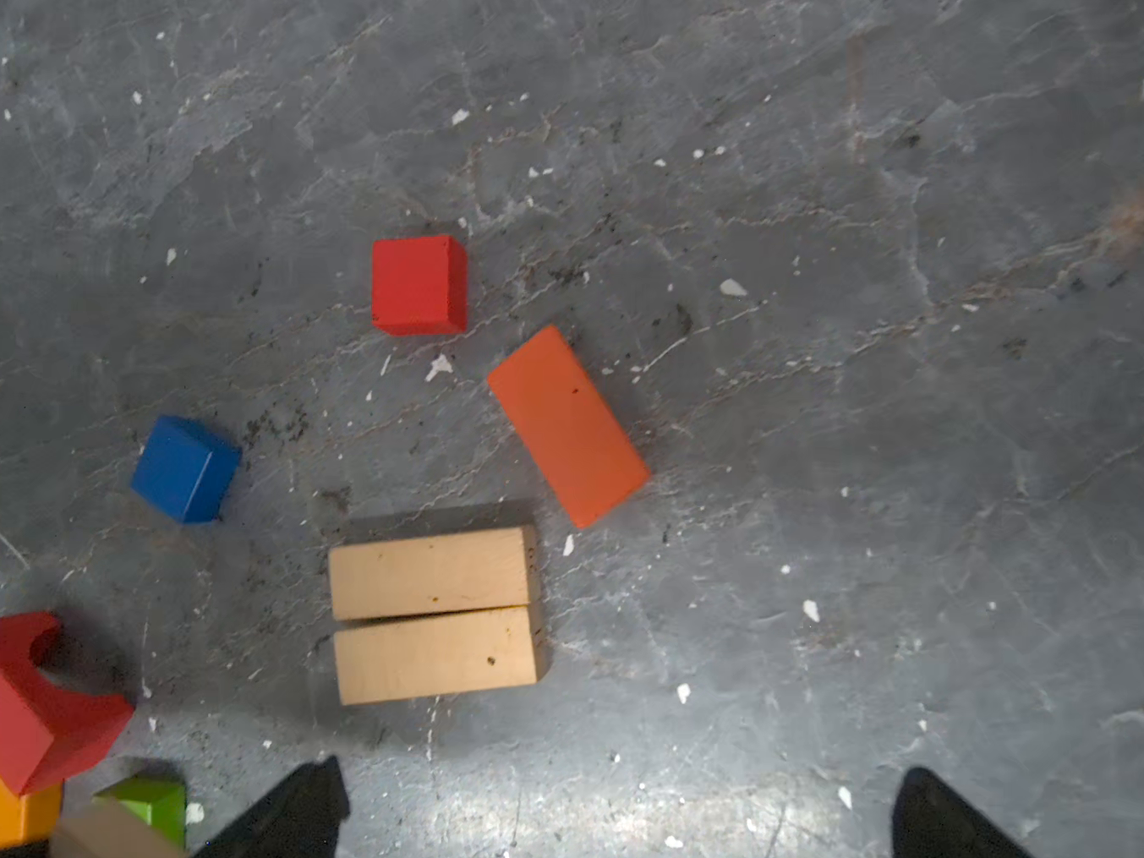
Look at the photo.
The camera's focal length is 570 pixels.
To reach the red arch block at column 24, row 706 starting at the red cube at column 419, row 283, which would be the wrong way to move in the image, left or right?
Options: left | right

right

In the camera image, which way should you not move to go from the red arch block at column 24, row 706 toward the orange-red bar, left or right?
Options: right | left

left

If the blue cube at column 184, row 469 were exchanged with the red cube at column 419, row 283, would the blue cube at column 184, row 469 have to travel rightward in the camera's view?
Options: yes | no

yes

Which of the orange-red bar or the blue cube at column 184, row 469 could be slid right, as the camera sees it, without getting any closer to the other?
Options: the blue cube | the orange-red bar

the orange-red bar

